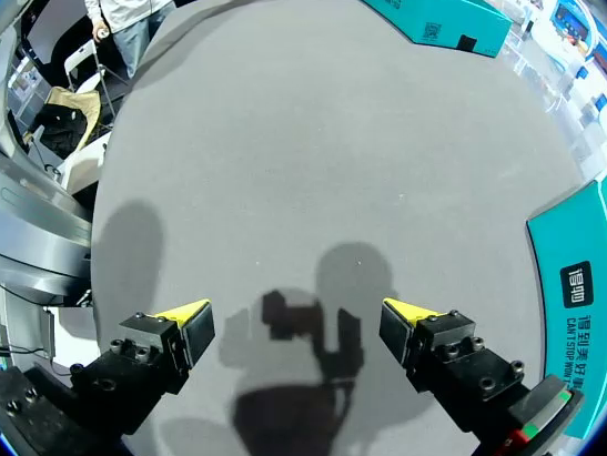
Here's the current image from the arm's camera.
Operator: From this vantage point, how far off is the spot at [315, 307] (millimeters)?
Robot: 212mm
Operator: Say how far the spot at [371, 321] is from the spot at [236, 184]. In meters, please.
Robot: 0.201m
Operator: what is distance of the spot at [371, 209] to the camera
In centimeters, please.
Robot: 23.8cm
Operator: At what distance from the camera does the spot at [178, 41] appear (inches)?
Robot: 15.0in
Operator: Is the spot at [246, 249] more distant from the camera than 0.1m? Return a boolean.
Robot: true
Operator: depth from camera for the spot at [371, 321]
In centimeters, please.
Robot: 20.6cm
